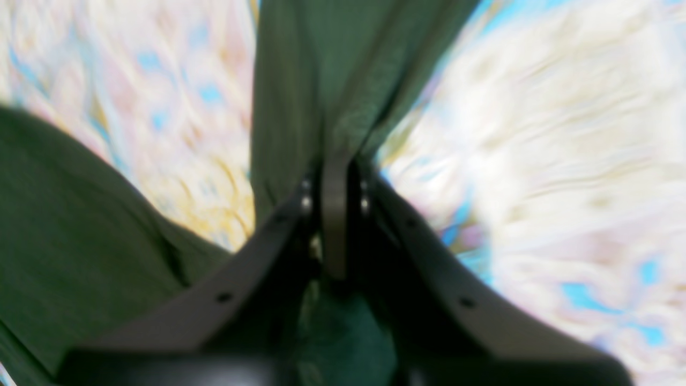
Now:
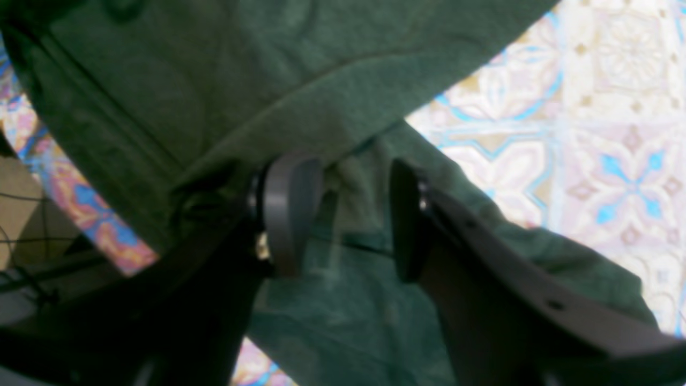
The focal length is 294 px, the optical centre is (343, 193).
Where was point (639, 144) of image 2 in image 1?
[608, 250]
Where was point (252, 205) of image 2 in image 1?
on the gripper
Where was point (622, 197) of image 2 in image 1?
[605, 331]
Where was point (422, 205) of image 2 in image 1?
on the gripper
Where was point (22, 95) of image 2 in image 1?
out of view
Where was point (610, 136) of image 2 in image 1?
[560, 248]
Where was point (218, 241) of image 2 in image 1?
on the gripper
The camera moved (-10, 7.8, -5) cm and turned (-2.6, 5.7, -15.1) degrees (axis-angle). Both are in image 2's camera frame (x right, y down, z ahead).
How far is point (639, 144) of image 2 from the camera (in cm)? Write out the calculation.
In image 1: (608, 250)
Lens distortion: small
Corrected for the turn = (608, 250) rotated by (2.6, -5.7, 15.1) degrees = (537, 290)
Disparity in y = 290 - 144 = 146 px
Pixels from centre = 290 - 193 = 97 px
Depth = (focal length * move down - pixels from centre * move ahead) / disparity = (294 * 7.8 - 97 * (-5)) / 146 = (2293.2 - (-485)) / 146 = 2778.2 / 146 = 19.0 cm
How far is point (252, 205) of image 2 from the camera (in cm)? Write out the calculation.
In image 1: it moves with the camera, so can't triangulate
Depth: about 8.8 cm
